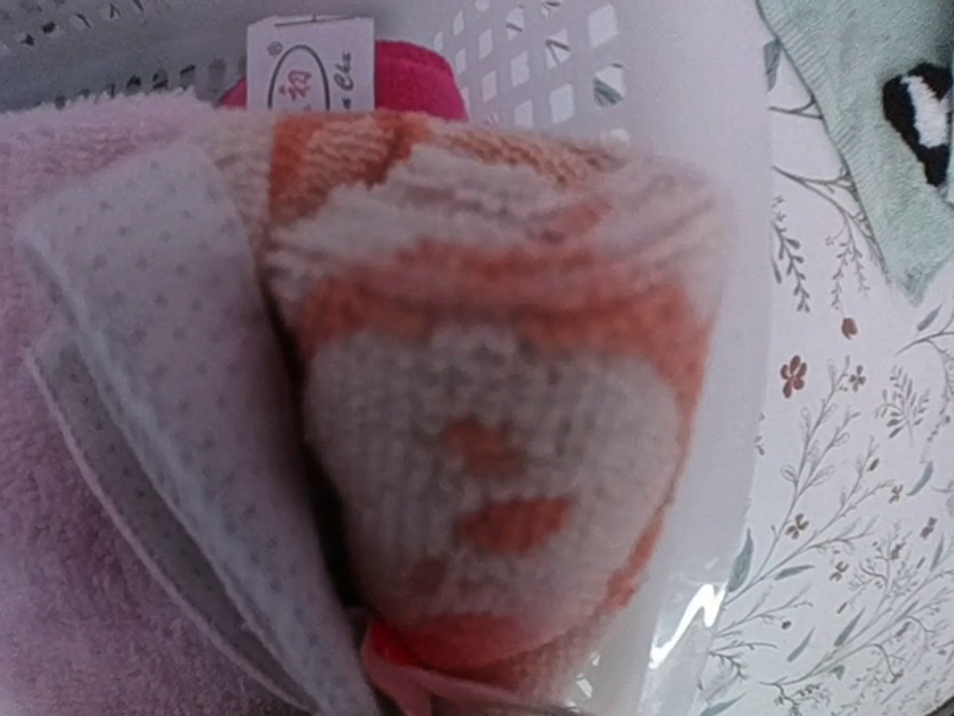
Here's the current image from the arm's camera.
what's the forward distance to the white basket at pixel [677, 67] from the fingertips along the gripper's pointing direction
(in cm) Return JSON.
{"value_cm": 12.7}
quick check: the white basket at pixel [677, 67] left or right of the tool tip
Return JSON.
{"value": "right"}
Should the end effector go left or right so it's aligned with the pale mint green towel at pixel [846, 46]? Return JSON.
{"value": "right"}
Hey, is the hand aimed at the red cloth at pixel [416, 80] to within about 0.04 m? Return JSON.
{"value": false}
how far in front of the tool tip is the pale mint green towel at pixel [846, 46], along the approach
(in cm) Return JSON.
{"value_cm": 14.5}
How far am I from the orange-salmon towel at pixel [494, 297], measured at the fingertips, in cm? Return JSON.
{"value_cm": 7.7}
